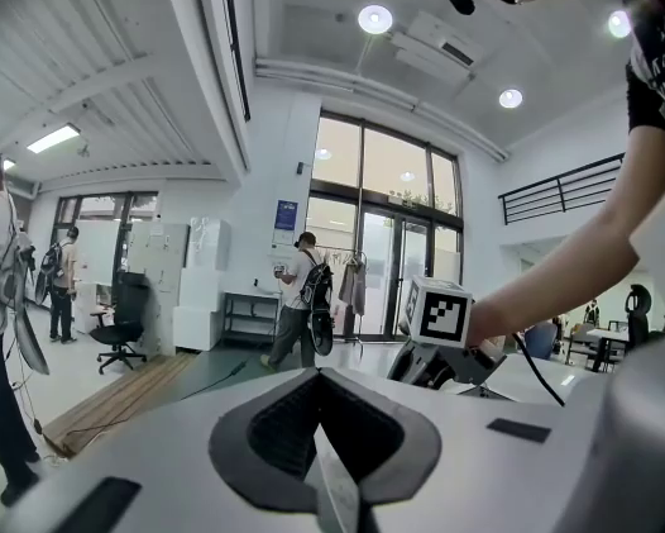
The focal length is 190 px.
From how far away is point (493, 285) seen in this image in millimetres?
3641

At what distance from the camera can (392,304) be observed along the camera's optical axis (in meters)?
3.297

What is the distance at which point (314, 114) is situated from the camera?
2881 millimetres

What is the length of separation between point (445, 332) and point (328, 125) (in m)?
4.027

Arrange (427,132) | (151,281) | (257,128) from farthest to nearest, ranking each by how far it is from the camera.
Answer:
1. (427,132)
2. (257,128)
3. (151,281)

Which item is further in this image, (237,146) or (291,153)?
(291,153)

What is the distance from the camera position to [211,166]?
7.579 feet

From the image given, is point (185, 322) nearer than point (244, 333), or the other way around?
point (185, 322)

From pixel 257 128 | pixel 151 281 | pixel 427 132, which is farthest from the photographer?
pixel 427 132

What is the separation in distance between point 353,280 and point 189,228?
2.318 m

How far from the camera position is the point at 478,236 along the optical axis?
3580 millimetres

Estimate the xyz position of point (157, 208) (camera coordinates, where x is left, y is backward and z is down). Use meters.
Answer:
(2.579, -2.146, -0.911)

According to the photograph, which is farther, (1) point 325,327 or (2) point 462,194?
(2) point 462,194

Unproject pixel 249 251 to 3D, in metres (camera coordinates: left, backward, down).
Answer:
(1.136, -2.488, -0.217)

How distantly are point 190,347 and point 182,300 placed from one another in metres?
0.575

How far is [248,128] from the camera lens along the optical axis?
2562 mm

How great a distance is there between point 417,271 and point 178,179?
4.315m

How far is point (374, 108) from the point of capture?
10.105 ft

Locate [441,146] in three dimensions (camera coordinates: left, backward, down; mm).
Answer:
(-2518, -3723, -2746)

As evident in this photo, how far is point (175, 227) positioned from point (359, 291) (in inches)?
101.12

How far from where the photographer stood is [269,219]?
101.82 inches

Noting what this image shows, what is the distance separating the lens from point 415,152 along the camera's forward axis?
143.54 inches

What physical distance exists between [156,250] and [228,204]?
3.776ft
